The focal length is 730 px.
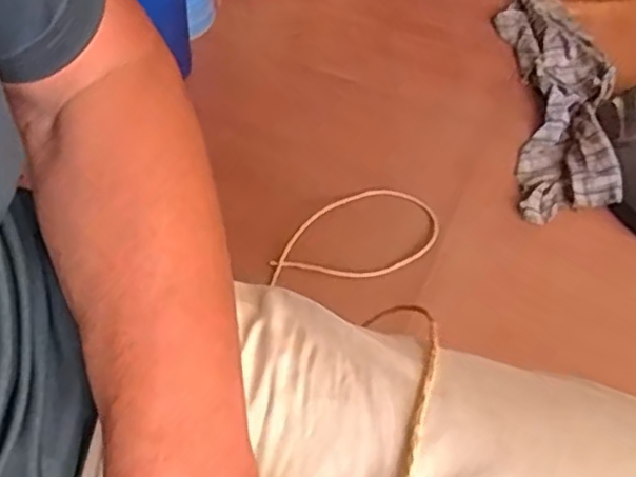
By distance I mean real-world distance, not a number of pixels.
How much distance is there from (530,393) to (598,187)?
0.738 m

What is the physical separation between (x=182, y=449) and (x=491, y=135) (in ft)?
2.932

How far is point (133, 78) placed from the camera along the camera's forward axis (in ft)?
1.111

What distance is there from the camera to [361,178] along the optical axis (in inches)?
42.14

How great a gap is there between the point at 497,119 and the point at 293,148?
31.4 cm

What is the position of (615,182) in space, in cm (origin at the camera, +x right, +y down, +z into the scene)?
(40.1, -7.7, 101.2)

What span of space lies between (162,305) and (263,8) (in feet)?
3.516

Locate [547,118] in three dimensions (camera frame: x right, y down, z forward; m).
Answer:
(0.341, -0.180, 1.104)

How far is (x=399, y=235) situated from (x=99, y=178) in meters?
0.707

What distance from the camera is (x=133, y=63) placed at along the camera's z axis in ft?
1.114

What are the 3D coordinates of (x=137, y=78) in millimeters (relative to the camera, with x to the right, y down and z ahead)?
(-86, -76, 340)

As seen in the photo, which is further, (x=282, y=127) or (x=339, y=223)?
(x=282, y=127)

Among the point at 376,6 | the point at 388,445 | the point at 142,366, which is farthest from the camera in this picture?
the point at 376,6

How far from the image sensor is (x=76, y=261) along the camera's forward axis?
0.322 m

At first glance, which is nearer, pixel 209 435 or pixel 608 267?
pixel 209 435

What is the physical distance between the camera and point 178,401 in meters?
0.297

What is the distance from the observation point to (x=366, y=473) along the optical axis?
1.112 ft

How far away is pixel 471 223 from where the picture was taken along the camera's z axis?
1.038 m

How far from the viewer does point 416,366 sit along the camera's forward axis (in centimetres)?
36.7

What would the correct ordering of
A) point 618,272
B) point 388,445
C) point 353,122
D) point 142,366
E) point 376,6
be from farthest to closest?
point 376,6 → point 353,122 → point 618,272 → point 388,445 → point 142,366

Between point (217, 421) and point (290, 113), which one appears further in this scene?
point (290, 113)

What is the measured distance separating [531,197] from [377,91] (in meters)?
0.297

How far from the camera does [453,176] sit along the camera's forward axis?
1068 millimetres
